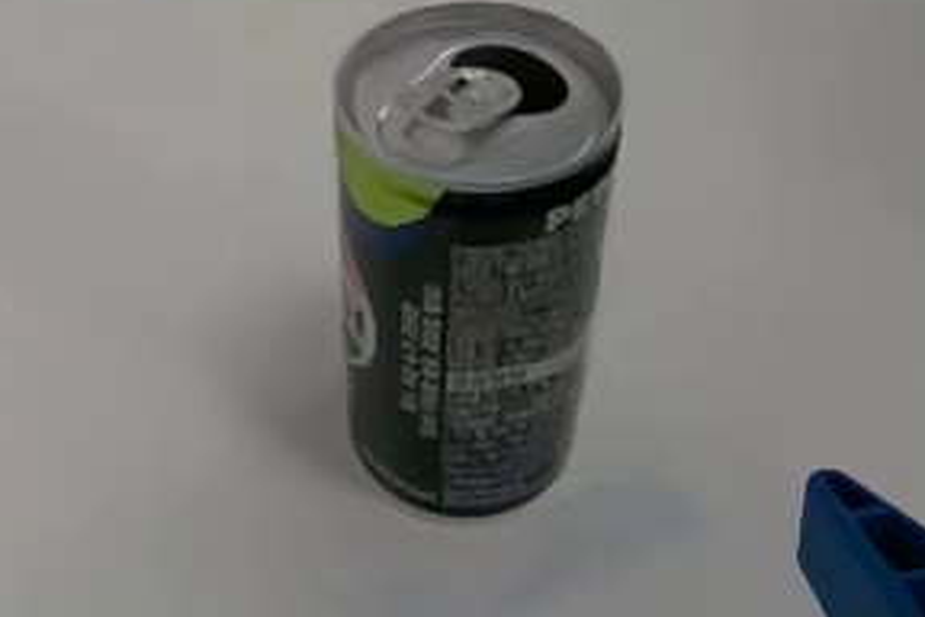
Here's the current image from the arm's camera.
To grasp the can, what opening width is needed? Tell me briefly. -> The can: about 5.0 centimeters.
